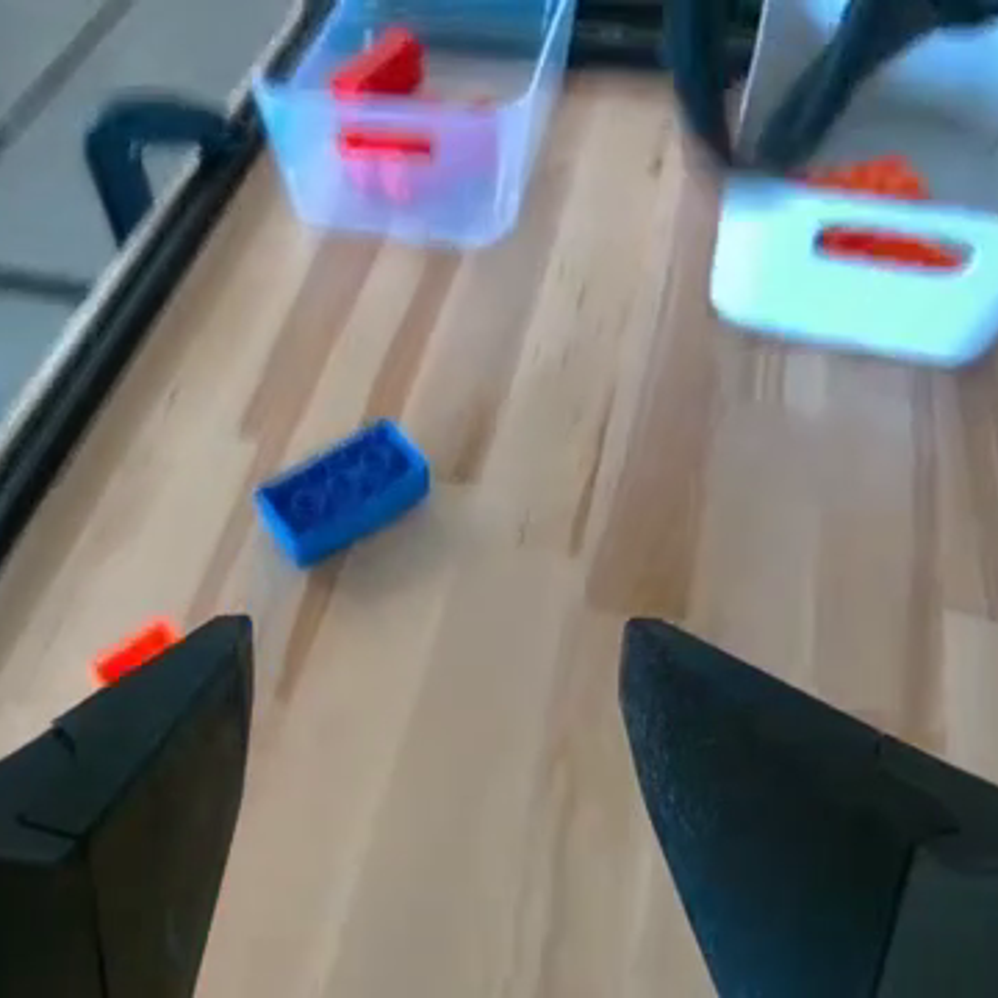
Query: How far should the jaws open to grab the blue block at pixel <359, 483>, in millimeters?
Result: 36 millimeters
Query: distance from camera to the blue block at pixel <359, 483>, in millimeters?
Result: 362 millimeters
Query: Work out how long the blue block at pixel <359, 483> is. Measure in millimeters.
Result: 67 millimeters
